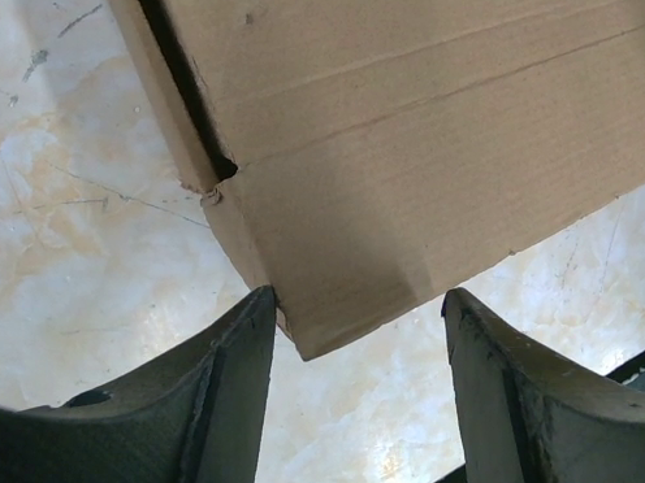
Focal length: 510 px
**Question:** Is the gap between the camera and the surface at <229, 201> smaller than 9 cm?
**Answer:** No

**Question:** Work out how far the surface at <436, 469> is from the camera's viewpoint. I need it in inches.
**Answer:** 11.8 in

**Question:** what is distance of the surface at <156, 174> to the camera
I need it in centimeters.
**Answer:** 21.4 cm

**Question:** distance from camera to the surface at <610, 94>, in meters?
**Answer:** 0.186 m

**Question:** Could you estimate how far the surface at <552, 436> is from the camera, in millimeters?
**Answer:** 65 mm

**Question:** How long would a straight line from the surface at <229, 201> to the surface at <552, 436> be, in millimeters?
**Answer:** 104 mm

